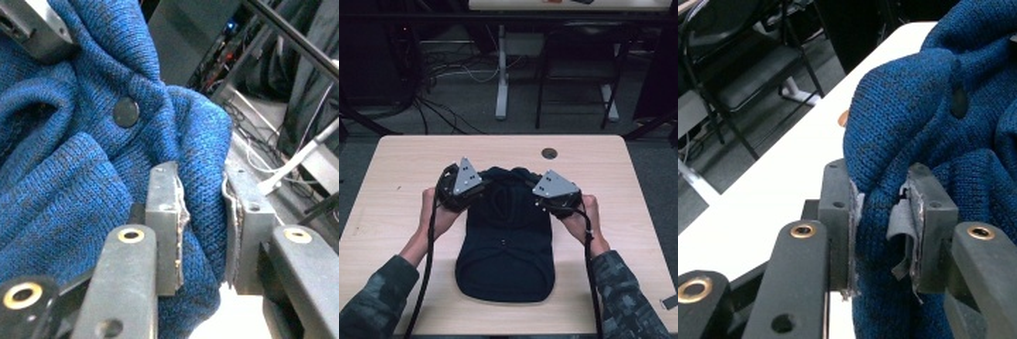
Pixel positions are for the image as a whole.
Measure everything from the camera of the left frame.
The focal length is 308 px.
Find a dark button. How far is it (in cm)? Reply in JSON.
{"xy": [127, 112], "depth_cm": 12.8}
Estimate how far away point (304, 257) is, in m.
0.061
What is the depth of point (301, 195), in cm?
190.6
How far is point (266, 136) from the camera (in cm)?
218.6
